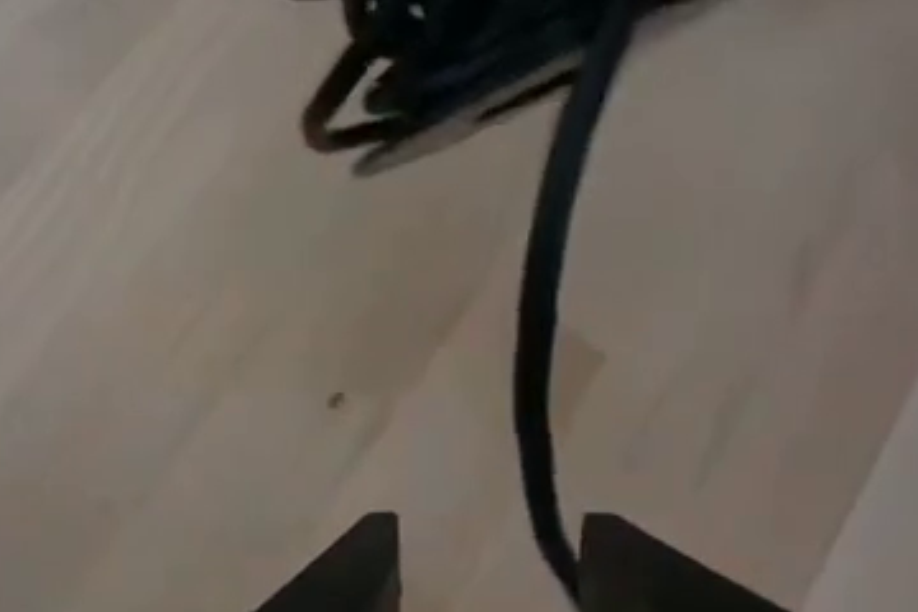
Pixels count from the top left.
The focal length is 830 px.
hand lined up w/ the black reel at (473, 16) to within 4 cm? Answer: no
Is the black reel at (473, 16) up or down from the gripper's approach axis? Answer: up
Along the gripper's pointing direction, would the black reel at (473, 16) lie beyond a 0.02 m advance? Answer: yes
